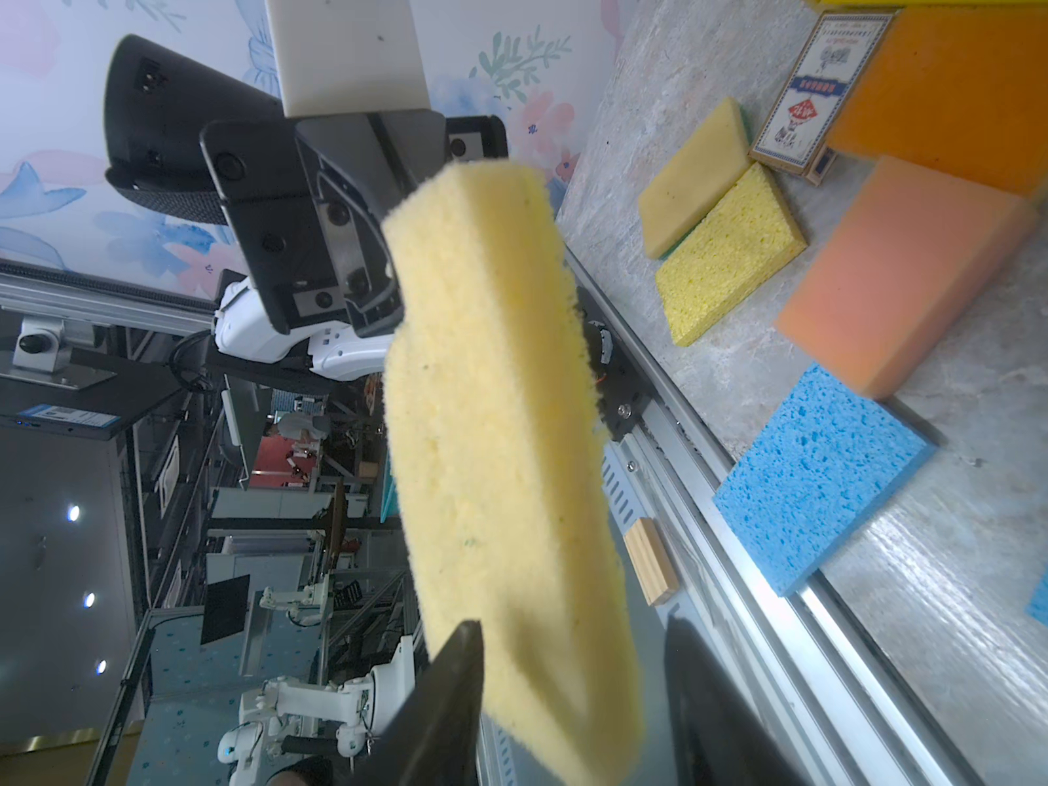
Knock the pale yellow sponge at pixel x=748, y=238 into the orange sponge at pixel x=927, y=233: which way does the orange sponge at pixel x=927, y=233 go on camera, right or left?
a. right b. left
a
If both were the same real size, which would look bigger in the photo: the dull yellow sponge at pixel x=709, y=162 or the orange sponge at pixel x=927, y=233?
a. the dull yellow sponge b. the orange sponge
b
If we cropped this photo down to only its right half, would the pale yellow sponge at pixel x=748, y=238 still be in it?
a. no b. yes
b
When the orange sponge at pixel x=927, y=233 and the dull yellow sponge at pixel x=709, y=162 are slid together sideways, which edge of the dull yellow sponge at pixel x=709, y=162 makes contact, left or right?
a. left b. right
b
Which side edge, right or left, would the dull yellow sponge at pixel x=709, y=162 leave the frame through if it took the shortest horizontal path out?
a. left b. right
b
